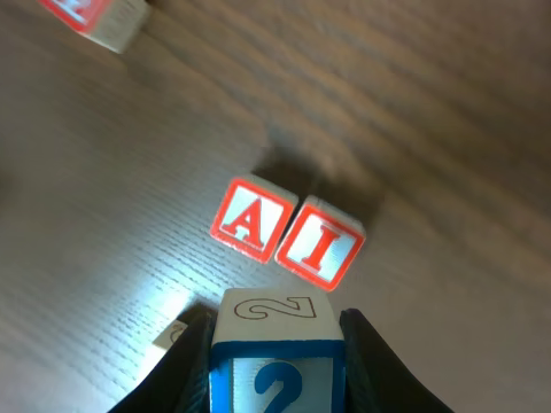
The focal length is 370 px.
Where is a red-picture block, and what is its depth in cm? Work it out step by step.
Location: (324, 239)
Endpoints: (291, 227), (352, 262)
Size in the image = sqrt((352 - 291)^2 + (262 - 227)^2) = 70 px
Physical size ≈ 3.0 cm
Depth = focal length * physical size / size in the image = 370 * 3.0 / 70 = 15.9 cm
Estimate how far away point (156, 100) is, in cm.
19.3
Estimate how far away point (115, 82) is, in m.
0.196
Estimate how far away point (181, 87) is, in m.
0.191
